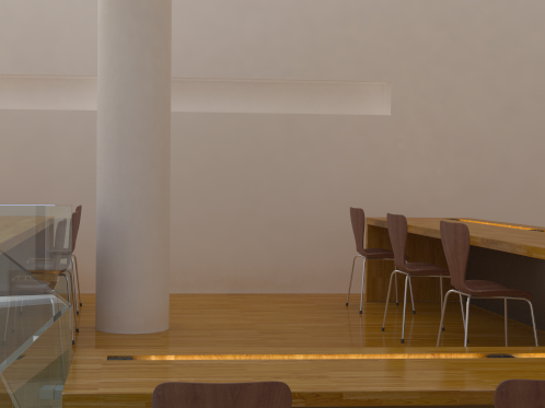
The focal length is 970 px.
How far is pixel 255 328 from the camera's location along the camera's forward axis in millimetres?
5706

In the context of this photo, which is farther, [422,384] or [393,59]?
[393,59]

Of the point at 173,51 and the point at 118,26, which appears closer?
the point at 118,26

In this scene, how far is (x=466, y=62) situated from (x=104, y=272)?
3.60 m

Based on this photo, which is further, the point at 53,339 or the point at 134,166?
the point at 134,166

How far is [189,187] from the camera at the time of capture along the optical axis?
7.36 m

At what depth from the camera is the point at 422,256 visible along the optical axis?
710cm

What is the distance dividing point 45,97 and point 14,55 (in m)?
0.42

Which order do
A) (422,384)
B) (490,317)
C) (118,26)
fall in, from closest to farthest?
(422,384) → (118,26) → (490,317)

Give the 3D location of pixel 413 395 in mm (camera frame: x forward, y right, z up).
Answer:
(3047, 434, -594)

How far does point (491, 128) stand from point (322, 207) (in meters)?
1.47

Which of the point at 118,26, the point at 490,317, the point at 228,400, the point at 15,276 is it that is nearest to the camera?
the point at 228,400

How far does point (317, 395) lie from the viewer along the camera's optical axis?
3004mm

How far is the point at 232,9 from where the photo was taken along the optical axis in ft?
24.2

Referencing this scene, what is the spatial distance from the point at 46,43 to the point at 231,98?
148 cm

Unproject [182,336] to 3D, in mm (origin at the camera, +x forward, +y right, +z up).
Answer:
(5380, -503, -736)

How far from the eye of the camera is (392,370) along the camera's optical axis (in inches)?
132

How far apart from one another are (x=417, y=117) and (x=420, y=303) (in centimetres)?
150

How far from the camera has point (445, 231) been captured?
4.58 m

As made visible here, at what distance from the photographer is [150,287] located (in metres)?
5.46

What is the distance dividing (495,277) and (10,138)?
11.9ft

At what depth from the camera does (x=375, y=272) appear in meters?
7.05

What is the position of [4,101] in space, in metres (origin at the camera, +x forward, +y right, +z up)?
(7.35, -2.06, 0.79)
